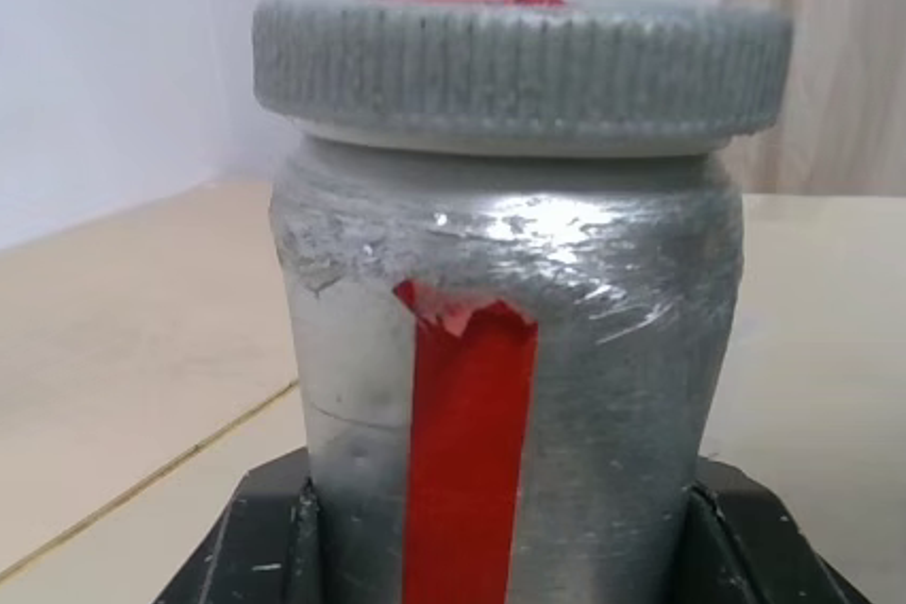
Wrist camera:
1. How big is the lid along its longest side?
Options: 42 millimetres | 19 millimetres
42 millimetres
2. Calculate the distance from the jar to the lid.
Options: 37 millimetres | 17 millimetres
37 millimetres
